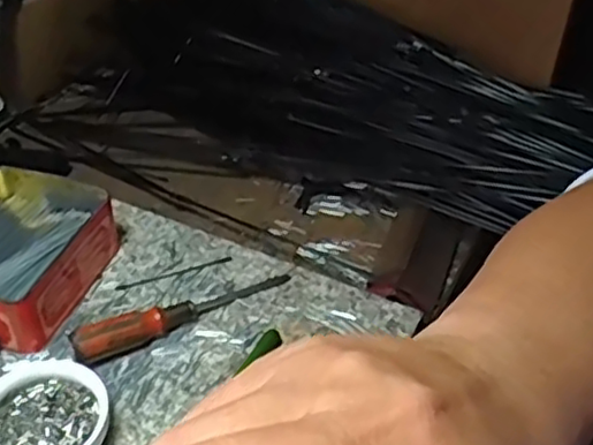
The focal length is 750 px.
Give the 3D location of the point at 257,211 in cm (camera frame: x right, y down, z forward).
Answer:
(-3.3, -0.9, 63.4)

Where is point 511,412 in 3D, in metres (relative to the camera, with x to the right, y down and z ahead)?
(0.052, 0.046, 0.181)

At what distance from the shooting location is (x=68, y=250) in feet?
1.653

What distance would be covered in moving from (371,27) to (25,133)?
0.346 metres

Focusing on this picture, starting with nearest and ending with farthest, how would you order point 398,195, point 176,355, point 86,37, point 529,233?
1. point 529,233
2. point 176,355
3. point 398,195
4. point 86,37

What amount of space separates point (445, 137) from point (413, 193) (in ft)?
0.195

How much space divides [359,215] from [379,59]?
149 millimetres

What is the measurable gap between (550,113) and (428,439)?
1.773 ft

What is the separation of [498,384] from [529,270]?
0.248ft

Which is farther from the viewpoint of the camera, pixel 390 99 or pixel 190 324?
pixel 390 99

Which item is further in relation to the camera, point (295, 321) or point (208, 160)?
point (208, 160)

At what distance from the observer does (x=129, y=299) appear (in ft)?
1.686

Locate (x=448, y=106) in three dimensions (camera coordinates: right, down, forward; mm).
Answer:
(131, -100, 646)

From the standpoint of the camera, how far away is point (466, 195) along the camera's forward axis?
580 millimetres

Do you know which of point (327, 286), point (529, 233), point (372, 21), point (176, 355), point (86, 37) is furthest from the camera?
point (86, 37)

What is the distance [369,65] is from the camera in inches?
26.59

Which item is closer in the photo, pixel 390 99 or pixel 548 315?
pixel 548 315

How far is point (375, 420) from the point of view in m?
0.144

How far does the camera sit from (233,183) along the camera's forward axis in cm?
66.3

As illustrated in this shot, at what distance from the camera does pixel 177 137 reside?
700mm

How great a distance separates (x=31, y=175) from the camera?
54.6 centimetres

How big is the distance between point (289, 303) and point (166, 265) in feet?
0.317

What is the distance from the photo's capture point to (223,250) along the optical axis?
0.552m
